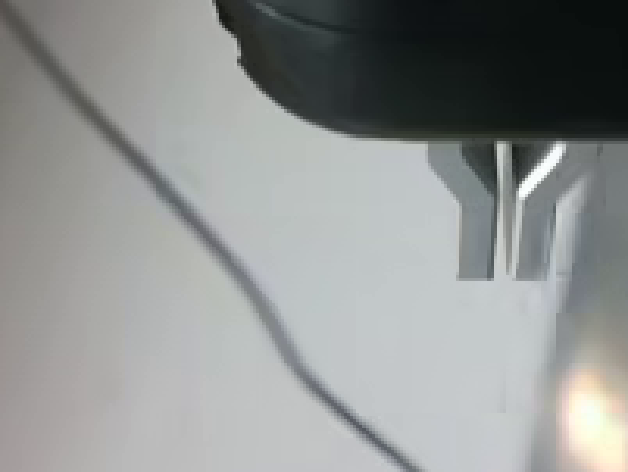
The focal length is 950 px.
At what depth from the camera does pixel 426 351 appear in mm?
399

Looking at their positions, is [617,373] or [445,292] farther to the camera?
[445,292]

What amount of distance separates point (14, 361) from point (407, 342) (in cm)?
23.2

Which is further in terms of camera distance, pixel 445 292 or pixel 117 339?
pixel 117 339

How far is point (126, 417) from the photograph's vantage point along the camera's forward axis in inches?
18.56

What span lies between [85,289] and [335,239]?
6.06 inches

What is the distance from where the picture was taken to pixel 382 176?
446 mm

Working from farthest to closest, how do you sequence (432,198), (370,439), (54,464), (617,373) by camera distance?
1. (54,464)
2. (432,198)
3. (370,439)
4. (617,373)

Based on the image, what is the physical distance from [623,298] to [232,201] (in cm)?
21.3

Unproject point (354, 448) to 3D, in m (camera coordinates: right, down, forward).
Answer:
(0.017, 0.089, 0.399)

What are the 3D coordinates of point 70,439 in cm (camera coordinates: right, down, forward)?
(-11.8, 9.9, 48.5)

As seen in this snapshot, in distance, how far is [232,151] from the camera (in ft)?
1.663

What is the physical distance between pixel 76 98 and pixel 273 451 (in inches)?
10.97

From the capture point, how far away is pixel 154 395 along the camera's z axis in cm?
46.7

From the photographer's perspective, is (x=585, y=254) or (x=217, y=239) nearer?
(x=585, y=254)

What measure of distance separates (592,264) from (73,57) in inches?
14.88

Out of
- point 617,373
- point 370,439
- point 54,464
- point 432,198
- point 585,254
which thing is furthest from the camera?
point 54,464

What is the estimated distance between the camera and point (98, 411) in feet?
1.582

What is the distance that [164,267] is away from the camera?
49.5 centimetres

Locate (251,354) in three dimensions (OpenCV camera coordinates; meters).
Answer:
(-0.028, 0.055, 0.445)

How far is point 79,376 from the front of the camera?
1.632ft

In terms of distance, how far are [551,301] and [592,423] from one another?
0.052 meters

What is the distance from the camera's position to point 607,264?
1.204 ft
